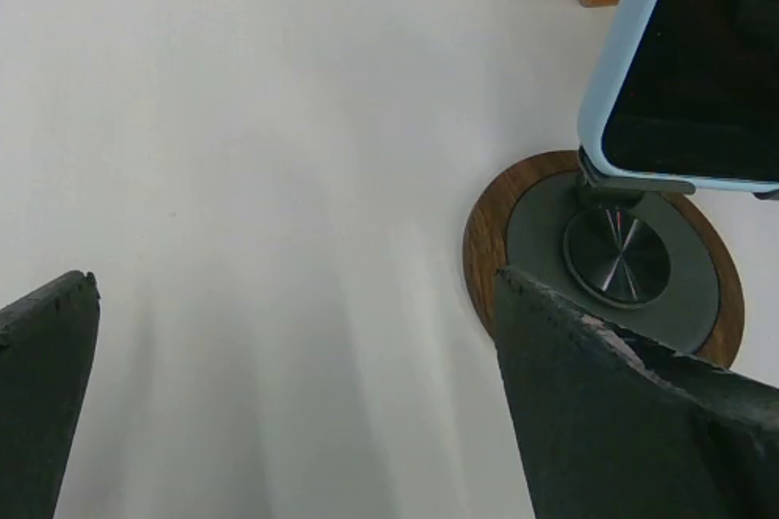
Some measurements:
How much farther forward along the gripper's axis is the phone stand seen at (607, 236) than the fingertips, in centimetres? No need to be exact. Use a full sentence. The gripper's remaining advance to be level with the phone stand seen at (607, 236) is 5 centimetres.
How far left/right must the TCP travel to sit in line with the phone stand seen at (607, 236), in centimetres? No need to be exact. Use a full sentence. I need to move sideways to line up with the phone stand seen at (607, 236), and the move is 10 centimetres right.
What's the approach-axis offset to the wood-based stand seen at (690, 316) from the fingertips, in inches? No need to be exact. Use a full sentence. Along where the gripper points, the separation between its tips and the wood-based stand seen at (690, 316) is 1 inch.
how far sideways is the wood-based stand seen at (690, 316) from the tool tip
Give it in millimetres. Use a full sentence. To be in line with the wood-based stand seen at (690, 316), the fingertips should slide 124 millimetres right.
